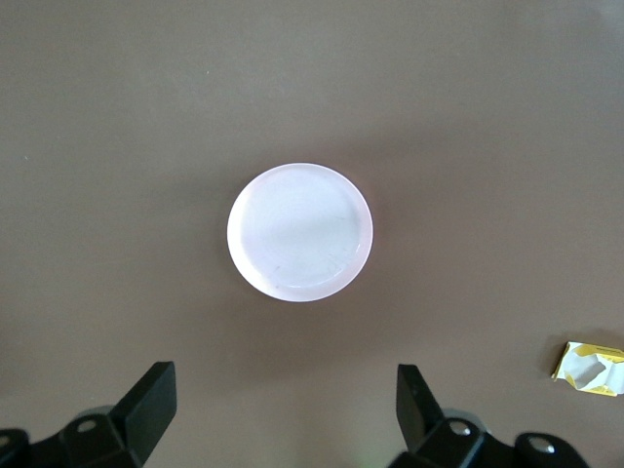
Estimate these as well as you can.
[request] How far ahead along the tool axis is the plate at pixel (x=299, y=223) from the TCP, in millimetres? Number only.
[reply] 332
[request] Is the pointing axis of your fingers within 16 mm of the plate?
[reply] no
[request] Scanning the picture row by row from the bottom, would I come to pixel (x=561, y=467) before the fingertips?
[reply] yes
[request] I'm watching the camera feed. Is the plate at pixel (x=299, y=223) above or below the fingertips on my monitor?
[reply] above
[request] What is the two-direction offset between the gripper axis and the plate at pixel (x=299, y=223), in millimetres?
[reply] 5 to the left, 37 up
